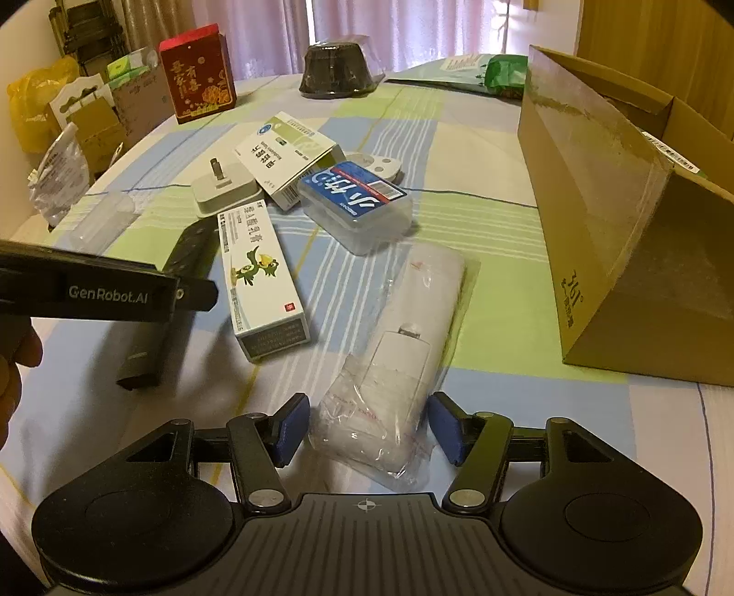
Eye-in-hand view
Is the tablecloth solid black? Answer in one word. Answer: No
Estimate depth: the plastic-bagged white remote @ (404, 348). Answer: About 0.168 meters
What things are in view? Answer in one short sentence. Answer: A table holds several boxes, a small clear plastic case, a white object in a clear bag and a long dark object, with a gripper in front.
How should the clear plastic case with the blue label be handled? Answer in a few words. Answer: Grip its sides gently.
